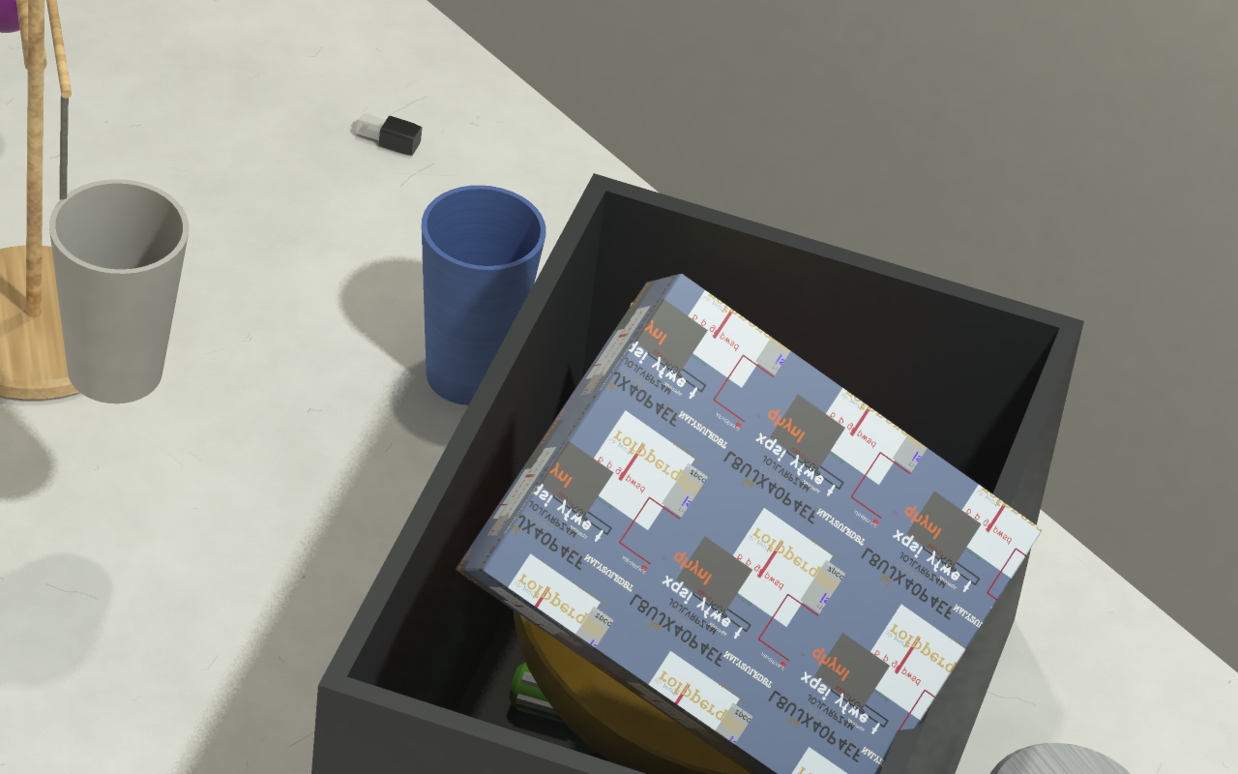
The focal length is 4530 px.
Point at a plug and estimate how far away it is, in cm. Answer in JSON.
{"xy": [391, 133], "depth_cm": 262.0}
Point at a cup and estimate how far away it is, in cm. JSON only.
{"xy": [474, 281], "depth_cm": 240.8}
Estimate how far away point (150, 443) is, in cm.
244.1
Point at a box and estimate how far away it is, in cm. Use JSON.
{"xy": [748, 543], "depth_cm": 203.7}
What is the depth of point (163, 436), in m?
2.44
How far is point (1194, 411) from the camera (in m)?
2.88
